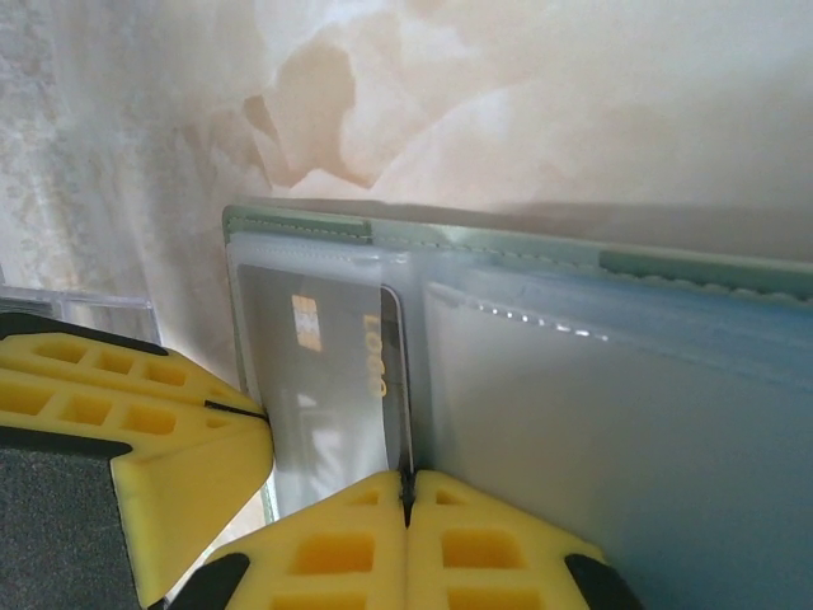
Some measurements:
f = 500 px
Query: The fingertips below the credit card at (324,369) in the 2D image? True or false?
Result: true
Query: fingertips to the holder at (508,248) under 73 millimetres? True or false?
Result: true
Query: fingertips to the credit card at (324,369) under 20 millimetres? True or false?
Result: false
